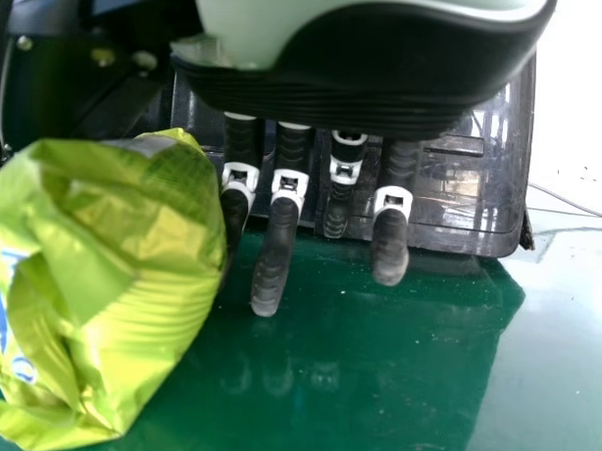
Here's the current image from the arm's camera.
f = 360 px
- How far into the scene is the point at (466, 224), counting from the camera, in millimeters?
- around 147 mm
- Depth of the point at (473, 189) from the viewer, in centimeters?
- around 14.4 cm
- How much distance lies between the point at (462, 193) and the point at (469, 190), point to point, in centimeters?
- around 0.3 cm
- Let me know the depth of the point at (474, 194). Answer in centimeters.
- around 14.4 cm
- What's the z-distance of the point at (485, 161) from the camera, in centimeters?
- around 14.0 cm
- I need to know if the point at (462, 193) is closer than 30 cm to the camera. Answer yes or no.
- yes
